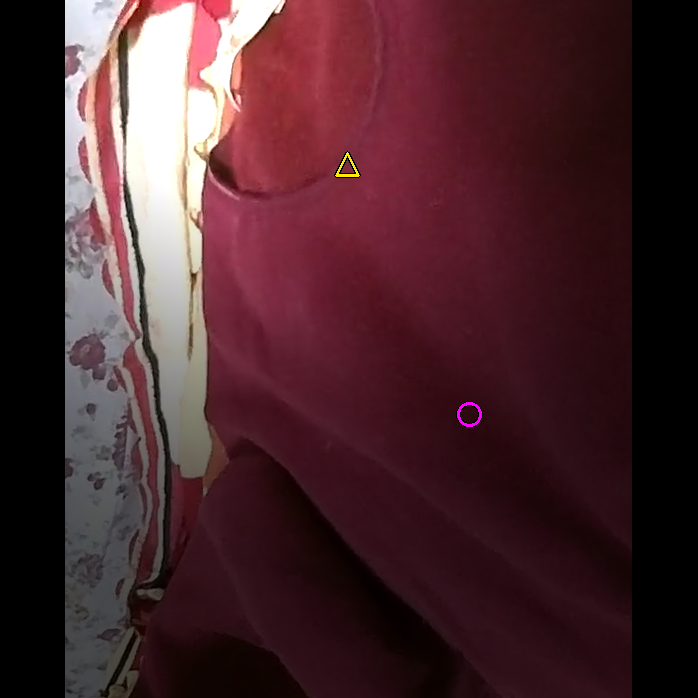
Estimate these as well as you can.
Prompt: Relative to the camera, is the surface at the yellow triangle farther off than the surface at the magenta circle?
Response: Yes.

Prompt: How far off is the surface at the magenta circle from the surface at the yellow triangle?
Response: Roughly 83 millimetres.

